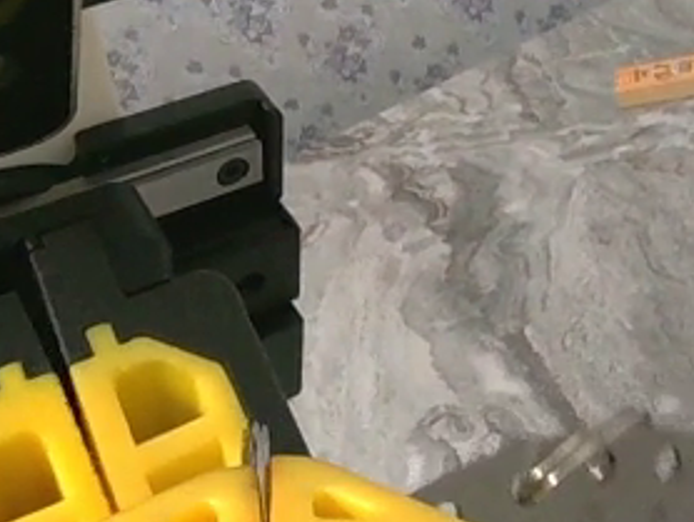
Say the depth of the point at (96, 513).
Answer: It's 12.1 cm away.
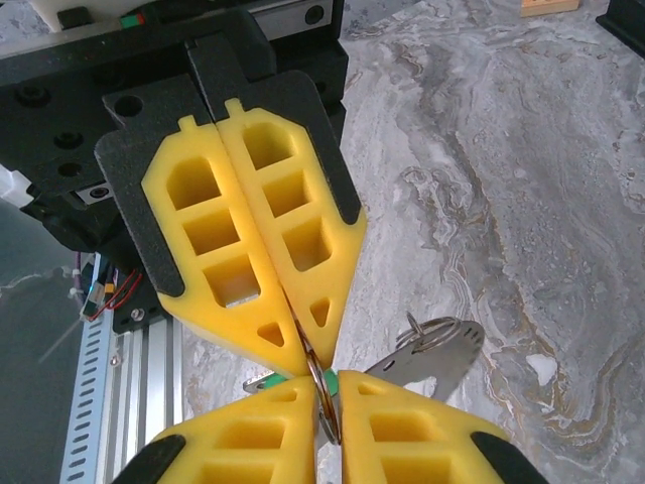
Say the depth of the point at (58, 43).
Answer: It's 9.0 cm away.
